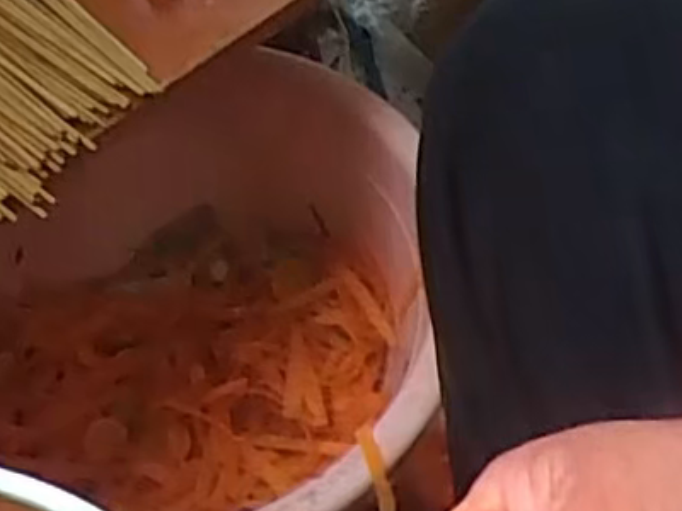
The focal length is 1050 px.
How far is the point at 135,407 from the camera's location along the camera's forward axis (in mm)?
743

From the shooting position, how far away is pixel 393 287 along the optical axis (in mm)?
736

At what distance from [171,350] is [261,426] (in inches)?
3.83

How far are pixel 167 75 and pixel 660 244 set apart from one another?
34.0 centimetres

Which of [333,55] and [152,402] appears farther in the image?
[333,55]

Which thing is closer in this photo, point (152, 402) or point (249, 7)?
point (249, 7)

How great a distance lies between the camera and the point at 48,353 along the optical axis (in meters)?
0.762

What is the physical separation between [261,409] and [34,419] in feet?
0.507

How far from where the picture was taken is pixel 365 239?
0.773m

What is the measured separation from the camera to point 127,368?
0.765 metres

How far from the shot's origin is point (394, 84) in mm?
949

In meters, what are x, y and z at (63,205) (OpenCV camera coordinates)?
(-0.210, -0.038, 0.803)

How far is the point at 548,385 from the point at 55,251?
1.740ft

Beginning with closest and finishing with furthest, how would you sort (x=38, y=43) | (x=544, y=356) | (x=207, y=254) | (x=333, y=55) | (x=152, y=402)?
(x=544, y=356)
(x=38, y=43)
(x=152, y=402)
(x=207, y=254)
(x=333, y=55)

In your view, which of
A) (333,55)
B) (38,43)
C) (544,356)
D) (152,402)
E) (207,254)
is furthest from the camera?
(333,55)

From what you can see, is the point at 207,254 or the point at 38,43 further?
the point at 207,254

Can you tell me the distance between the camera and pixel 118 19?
610 millimetres

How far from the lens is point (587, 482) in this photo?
27.2cm

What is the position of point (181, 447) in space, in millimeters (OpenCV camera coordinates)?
(-108, 130, 722)

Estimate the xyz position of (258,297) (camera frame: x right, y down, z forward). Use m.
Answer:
(-0.061, 0.031, 0.777)

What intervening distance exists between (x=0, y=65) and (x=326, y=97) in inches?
9.40

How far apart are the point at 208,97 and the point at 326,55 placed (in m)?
0.219

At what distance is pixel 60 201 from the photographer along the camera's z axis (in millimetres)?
802
